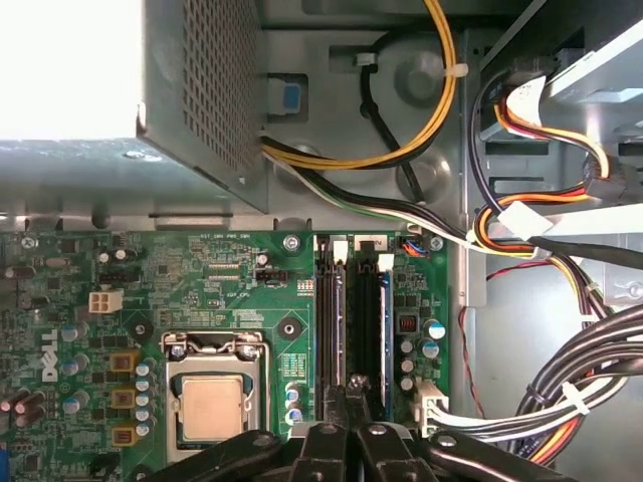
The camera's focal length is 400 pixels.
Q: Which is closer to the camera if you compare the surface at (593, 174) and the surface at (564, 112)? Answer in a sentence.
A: Looking at the surface at (593, 174) and the surface at (564, 112), what sits nearer the lens is the surface at (593, 174).
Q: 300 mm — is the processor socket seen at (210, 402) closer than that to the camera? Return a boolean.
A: true
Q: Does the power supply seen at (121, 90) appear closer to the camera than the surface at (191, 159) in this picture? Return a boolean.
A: true
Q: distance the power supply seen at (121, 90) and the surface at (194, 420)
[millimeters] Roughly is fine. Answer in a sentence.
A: A straight line from the power supply seen at (121, 90) to the surface at (194, 420) would be 176 mm long.
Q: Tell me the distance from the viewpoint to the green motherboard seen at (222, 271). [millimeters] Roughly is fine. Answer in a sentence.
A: In camera coordinates, the green motherboard seen at (222, 271) has a depth of 200 mm.
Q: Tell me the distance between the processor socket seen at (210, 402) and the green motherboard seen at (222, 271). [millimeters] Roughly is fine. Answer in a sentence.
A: Between the processor socket seen at (210, 402) and the green motherboard seen at (222, 271), the distance is 64 mm.
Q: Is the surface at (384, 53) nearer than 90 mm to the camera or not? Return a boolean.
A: false
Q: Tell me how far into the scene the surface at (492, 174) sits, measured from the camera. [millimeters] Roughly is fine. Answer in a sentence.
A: The camera sees the surface at (492, 174) at a depth of 206 mm.
